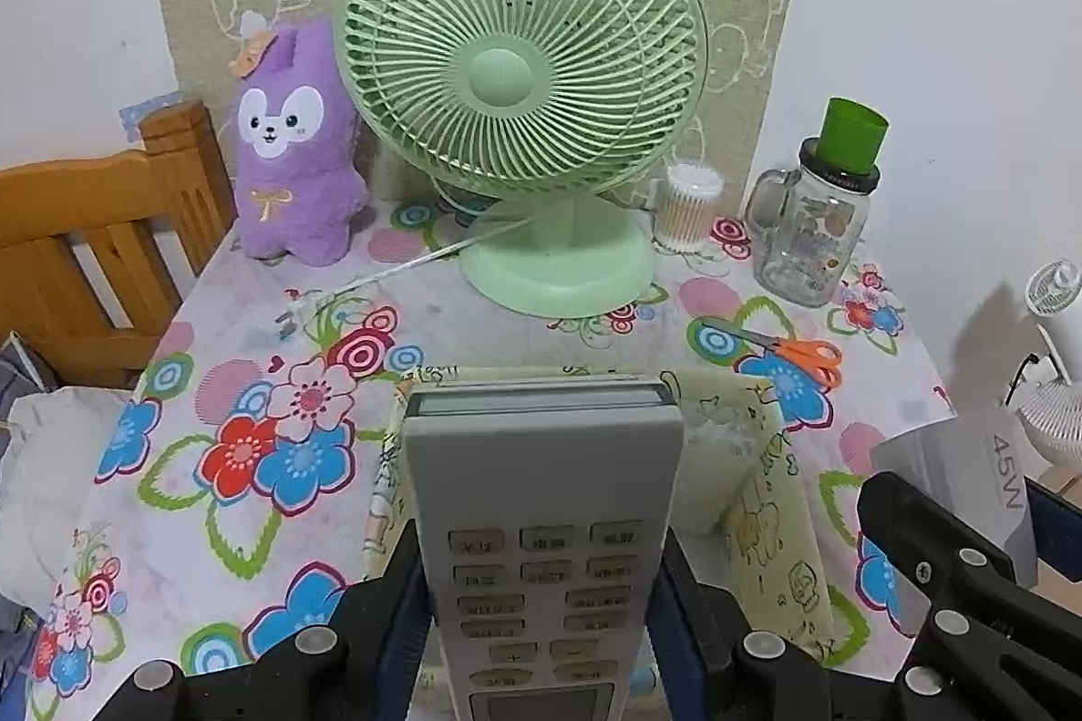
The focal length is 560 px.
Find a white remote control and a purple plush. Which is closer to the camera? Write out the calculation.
White remote control: at (545, 483), depth: about 8.8 cm
Purple plush: at (297, 182), depth: about 42.9 cm
Comparison: 8.8 < 42.9
Closer: white remote control
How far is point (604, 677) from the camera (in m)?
0.12
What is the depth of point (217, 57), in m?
0.42
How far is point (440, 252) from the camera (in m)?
0.49
